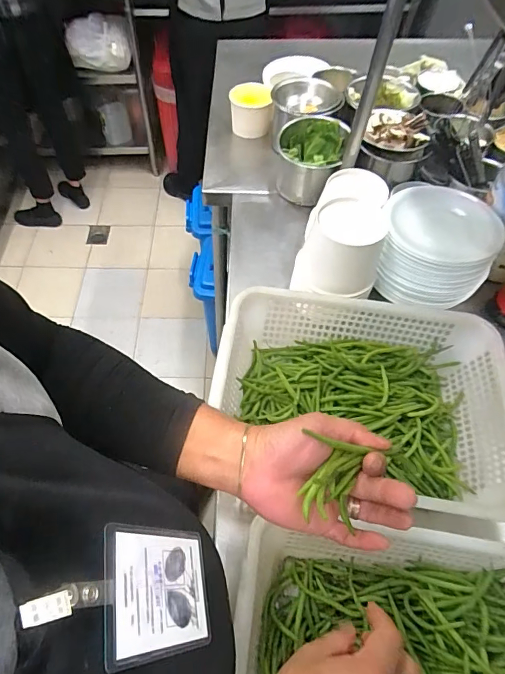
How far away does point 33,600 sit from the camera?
0.187 m

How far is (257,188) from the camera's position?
3.054ft

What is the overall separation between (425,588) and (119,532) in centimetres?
40.6

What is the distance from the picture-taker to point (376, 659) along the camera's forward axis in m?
0.301

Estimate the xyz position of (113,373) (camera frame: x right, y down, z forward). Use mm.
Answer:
(-135, 37, 384)

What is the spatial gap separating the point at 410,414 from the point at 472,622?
0.810ft

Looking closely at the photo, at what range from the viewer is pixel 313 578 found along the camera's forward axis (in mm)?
511

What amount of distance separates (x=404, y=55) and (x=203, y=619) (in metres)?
1.436

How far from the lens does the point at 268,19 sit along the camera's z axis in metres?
1.541

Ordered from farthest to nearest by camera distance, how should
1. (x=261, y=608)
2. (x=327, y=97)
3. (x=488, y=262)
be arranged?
(x=327, y=97), (x=488, y=262), (x=261, y=608)

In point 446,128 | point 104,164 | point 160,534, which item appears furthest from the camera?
point 104,164

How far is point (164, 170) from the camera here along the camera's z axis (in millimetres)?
2055

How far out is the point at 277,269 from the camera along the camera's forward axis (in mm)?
827

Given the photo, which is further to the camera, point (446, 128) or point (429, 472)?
point (446, 128)

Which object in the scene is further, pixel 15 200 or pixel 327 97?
pixel 15 200

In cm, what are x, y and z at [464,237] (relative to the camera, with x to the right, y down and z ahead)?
(32.4, -14.9, 71.8)

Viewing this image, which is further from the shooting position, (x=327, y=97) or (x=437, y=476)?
(x=327, y=97)

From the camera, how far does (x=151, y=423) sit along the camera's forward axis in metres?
0.392

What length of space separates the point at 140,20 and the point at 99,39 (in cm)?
17.5

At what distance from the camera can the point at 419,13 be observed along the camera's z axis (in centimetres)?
172.6

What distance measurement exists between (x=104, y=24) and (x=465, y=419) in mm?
1869

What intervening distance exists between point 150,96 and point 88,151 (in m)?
0.374

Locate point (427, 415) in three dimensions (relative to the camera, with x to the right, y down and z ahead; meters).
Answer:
(0.244, 0.118, 0.626)
